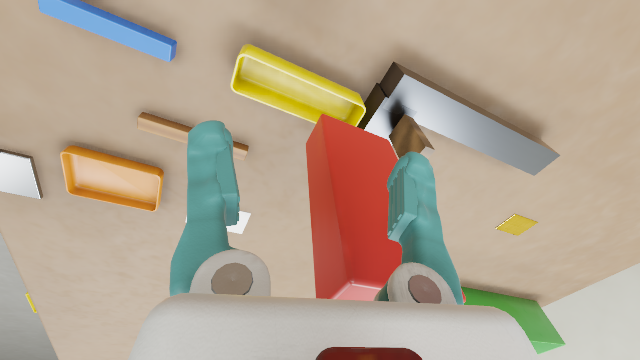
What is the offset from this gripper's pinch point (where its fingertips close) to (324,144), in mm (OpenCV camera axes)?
(5, -18, 93)

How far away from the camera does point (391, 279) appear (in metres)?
0.073

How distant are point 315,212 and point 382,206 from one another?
0.156ft

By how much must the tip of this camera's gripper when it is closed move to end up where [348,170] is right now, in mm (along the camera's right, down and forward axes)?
(23, 4, 74)

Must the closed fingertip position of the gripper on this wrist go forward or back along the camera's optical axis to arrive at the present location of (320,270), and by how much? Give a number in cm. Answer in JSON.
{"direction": "forward", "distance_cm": 3.6}

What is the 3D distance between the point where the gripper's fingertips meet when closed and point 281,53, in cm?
28.5

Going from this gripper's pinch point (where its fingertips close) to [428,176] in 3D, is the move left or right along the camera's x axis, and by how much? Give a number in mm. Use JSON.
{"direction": "right", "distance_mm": 48}

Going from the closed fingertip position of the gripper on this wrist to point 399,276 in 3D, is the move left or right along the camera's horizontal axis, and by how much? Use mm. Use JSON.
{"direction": "right", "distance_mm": 24}

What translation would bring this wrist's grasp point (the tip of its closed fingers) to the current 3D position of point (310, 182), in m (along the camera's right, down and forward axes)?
(-0.006, 0.013, 0.099)

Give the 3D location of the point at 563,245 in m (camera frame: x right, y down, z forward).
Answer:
(0.690, 0.186, 0.750)

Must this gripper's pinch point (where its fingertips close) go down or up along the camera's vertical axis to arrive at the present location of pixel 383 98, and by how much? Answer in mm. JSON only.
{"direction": "up", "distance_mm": 99}

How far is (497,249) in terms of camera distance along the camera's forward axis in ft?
2.417

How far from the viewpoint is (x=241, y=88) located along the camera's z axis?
0.350 meters

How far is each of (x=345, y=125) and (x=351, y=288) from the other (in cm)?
16.3

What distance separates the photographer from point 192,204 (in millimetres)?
78

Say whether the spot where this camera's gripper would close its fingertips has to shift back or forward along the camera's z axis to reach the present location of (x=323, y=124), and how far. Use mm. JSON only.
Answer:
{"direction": "forward", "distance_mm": 114}

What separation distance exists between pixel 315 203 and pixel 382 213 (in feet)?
0.163

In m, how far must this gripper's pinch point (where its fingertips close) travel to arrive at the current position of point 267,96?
0.275

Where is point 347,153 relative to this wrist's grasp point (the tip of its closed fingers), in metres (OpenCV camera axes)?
(0.024, -0.010, 0.092)

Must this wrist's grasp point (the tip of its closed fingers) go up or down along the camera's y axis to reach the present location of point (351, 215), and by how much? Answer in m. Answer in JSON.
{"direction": "down", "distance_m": 0.033}
